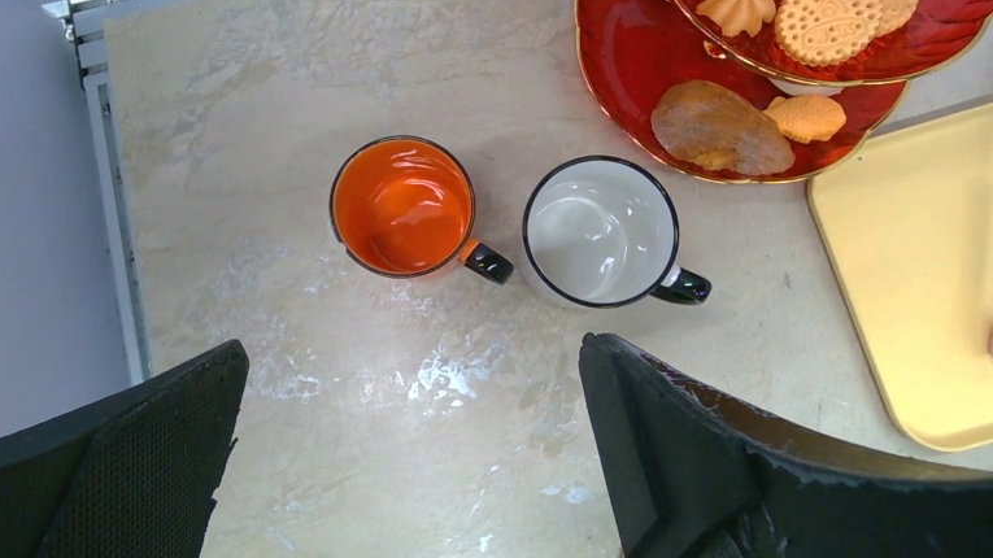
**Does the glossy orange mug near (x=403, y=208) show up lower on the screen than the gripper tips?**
No.

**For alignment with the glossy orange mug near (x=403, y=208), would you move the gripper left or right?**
Left.

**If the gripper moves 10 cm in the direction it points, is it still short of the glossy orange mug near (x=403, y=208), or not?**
Yes.

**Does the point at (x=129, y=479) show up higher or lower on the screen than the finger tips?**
Lower.

